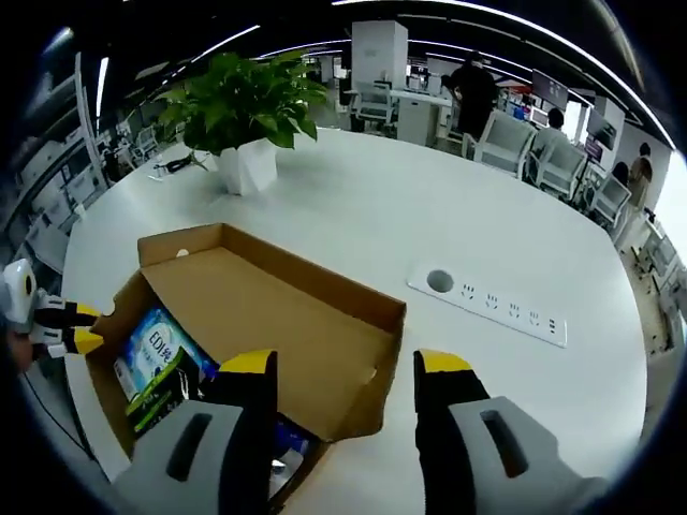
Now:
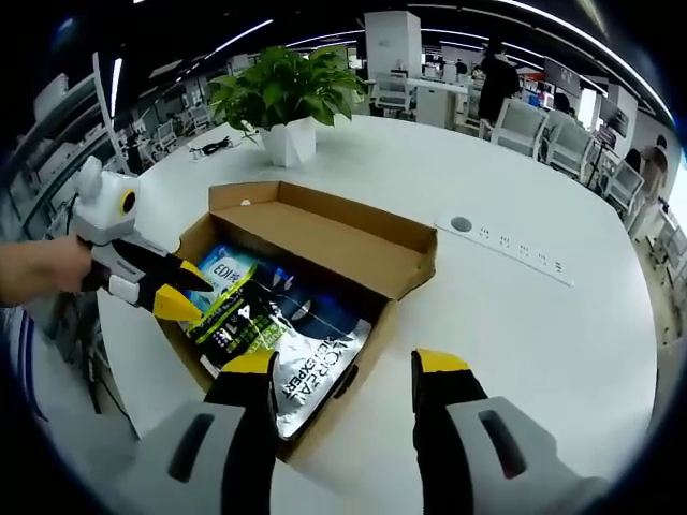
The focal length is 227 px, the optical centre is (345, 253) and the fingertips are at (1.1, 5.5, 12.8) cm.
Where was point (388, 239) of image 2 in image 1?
[346, 312]
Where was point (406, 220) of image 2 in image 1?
[369, 292]
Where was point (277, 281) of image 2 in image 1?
[202, 378]
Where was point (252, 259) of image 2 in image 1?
[182, 336]
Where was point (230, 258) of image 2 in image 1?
[165, 324]
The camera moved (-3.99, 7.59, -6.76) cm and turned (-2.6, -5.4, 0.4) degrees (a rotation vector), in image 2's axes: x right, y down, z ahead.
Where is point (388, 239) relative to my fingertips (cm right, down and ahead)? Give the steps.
Match in image 1: (346, 312)
Lens distortion: small
Corrected for the turn = (346, 312) rotated by (2.6, 5.4, -0.4) degrees = (368, 301)
Disparity in y = 301 - 239 = 62 px
Pixels from centre = 301 - 253 = 48 px
Depth = (focal length × move down - pixels from centre × move ahead) / disparity = (227 × 7.59 - 48 × (-6.76)) / 62 = (1722.93 - (-324.48)) / 62 = 2047.41 / 62 = 33.0 cm
Right of the camera = (x - centre x) × depth / focal length = (388 - 345) × 33.0 / 227 = 6.3 cm
Down from the camera = (y - centre y) × depth / focal length = (239 - 253) × 33.0 / 227 = -2.0 cm
From the fingertips = (right, down, depth) - fingertips = (6.3, -2.0, 33.0) - (1.1, 5.5, 12.8) = (5.2, -7.5, 20.2) cm
Would closing now pinch that exact spot? no
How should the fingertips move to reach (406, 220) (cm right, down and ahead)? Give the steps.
Match in image 1: (369, 292)
Lens distortion: small
Corrected for the turn = (369, 292) rotated by (2.6, 5.4, -0.4) degrees = (391, 282)
Disparity in y = 282 - 220 = 62 px
Pixels from centre = 282 - 253 = 29 px
Depth = (focal length × move down - pixels from centre × move ahead) / disparity = (227 × 7.59 - 29 × (-6.76)) / 62 = (1722.93 - (-196.04)) / 62 = 1918.97 / 62 = 31.0 cm
Right of the camera ≈ 8.7 cm
Down from the camera ≈ -4.7 cm
From the fingertips = (right, down, depth) - fingertips = (8.7, -4.7, 31.0) - (1.1, 5.5, 12.8) = (7.6, -10.2, 18.2) cm
Would closing now pinch that exact spot? no
